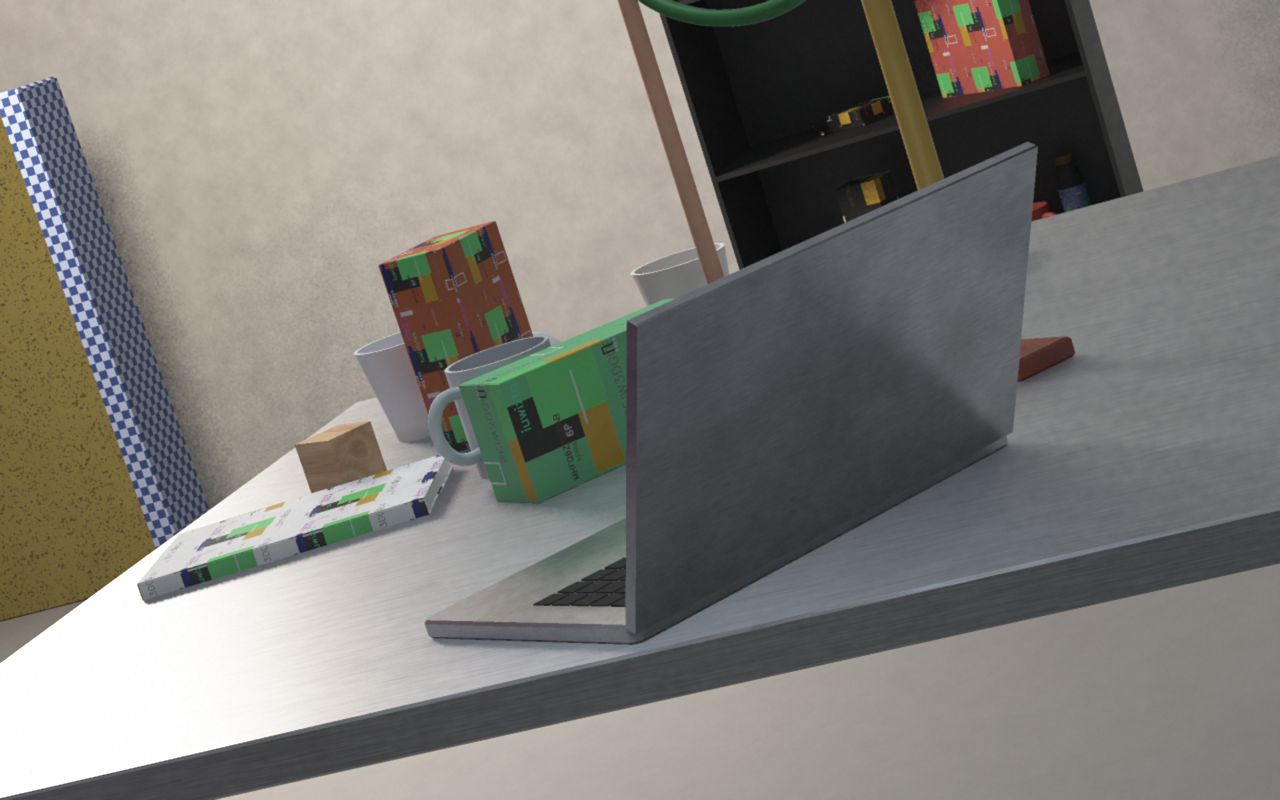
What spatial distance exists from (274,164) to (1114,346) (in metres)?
4.133

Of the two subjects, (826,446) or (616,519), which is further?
(616,519)

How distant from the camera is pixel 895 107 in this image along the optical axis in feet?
6.269

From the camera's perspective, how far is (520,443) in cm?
198.3

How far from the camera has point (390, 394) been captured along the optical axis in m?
2.403

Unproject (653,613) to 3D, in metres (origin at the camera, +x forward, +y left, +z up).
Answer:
(1.537, -0.007, -0.118)

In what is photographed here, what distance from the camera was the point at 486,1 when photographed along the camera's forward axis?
5674 mm

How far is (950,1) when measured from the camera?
13.927ft

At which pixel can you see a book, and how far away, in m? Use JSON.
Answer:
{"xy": [297, 526], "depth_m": 2.121}

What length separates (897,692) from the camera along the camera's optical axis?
336.3 cm

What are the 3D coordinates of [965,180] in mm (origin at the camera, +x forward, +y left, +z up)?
(1582, -184, 124)

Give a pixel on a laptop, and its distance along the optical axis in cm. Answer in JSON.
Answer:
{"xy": [793, 410], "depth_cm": 155.4}

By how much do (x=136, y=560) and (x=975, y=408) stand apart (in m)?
4.029

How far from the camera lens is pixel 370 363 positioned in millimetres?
2398

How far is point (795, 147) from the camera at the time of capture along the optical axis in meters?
4.327

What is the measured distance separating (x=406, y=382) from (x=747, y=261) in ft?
6.494

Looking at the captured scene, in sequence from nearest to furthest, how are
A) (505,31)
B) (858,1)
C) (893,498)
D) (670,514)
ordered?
(670,514), (893,498), (858,1), (505,31)

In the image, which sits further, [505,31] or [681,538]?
[505,31]

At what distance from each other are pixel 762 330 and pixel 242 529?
785 mm
